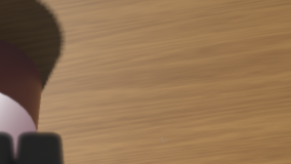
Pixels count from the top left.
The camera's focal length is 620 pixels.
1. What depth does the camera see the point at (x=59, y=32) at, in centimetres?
21.2 cm.
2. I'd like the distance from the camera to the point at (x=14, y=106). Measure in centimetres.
20.0 cm.
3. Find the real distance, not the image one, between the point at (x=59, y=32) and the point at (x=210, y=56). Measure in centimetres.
5.4 cm.
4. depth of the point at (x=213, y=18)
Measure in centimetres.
21.1 cm.
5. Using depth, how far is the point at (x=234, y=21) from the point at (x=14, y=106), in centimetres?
7.9 cm.
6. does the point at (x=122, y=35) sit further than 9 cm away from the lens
Yes.
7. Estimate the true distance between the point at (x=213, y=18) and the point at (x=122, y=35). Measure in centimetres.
3.1 cm.
